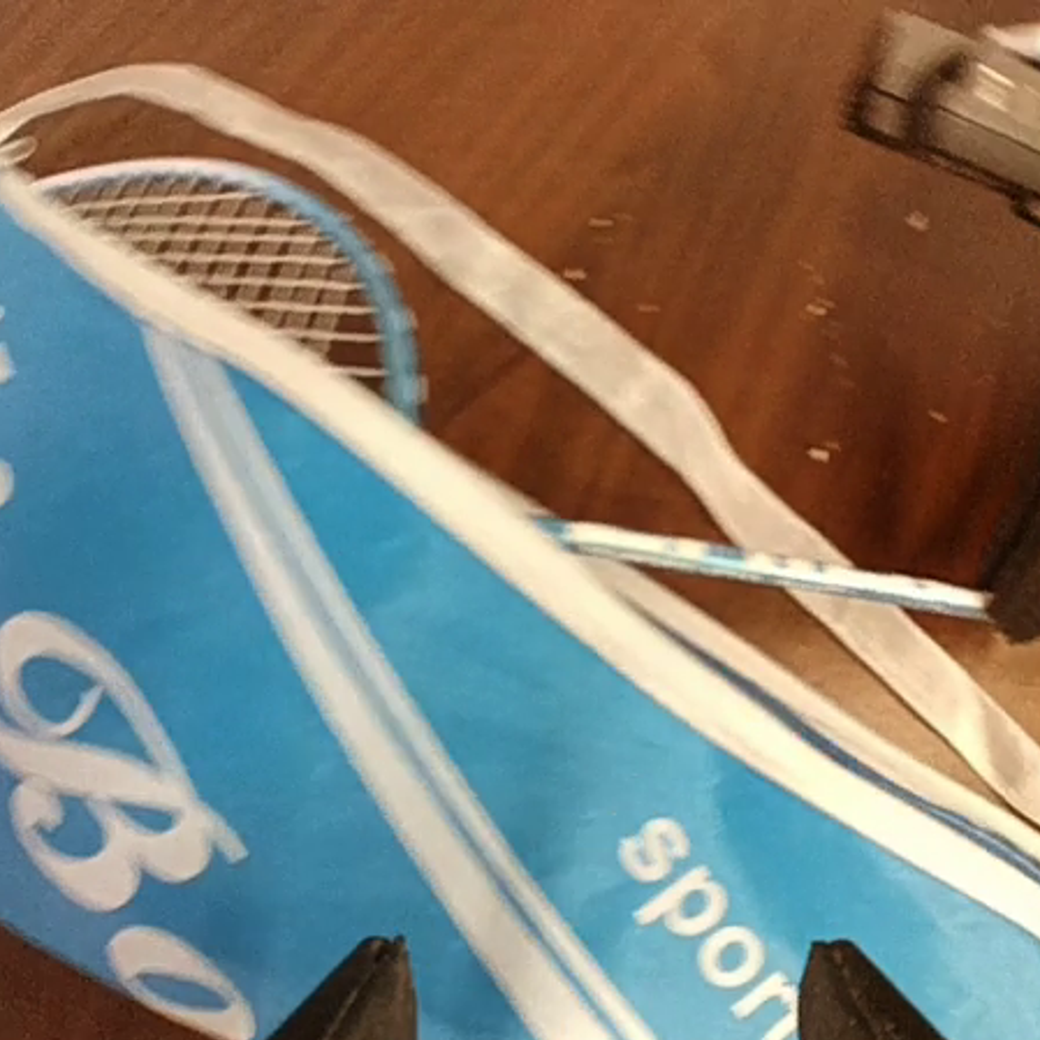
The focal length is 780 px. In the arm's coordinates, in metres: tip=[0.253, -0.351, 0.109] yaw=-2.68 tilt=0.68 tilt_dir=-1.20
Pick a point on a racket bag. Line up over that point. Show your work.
Racket bag: at (225, 689)
Where the gripper would land: (584, 901)
Offset right in the picture ≈ -0.080 m
Offset up in the picture ≈ 0.043 m
Picture right, in the arm's axes = (cos(yaw), sin(yaw)) = (cos(-2.68), sin(-2.68)) = (-0.895, -0.445)
Picture up, in the arm's axes = (-sin(yaw), cos(yaw)) = (0.445, -0.895)
Move = offset right × picture right + offset up × picture up = -0.080 × (-0.895, -0.445) + 0.043 × (0.445, -0.895) = (0.091, -0.003) m
Goal = tip + move = (0.253, -0.351) + (0.091, -0.003) = (0.344, -0.354) m
Length of the move = √(0.091² + (-0.003)²) = 0.091 m
Lined up before the move (within 0.02 m)? 0.091 ≥ 0.02, so no
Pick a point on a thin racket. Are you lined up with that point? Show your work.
Thin racket: at (225, 225)
Where the gripper would land: (584, 901)
Offset right in the picture ≈ -0.120 m
Offset up in the picture ≈ 0.195 m
Picture right, in the arm's axes = (cos(yaw), sin(yaw)) = (cos(-2.68), sin(-2.68)) = (-0.895, -0.445)
Picture up, in the arm's axes = (-sin(yaw), cos(yaw)) = (0.445, -0.895)
Move = offset right × picture right + offset up × picture up = -0.120 × (-0.895, -0.445) + 0.195 × (0.445, -0.895) = (0.194, -0.121) m
Goal = tip + move = (0.253, -0.351) + (0.194, -0.121) = (0.447, -0.472) m
Length of the move = √(0.194² + (-0.121)²) = 0.229 m
Lined up (within 0.02 m)? 0.229 ≥ 0.02, so no
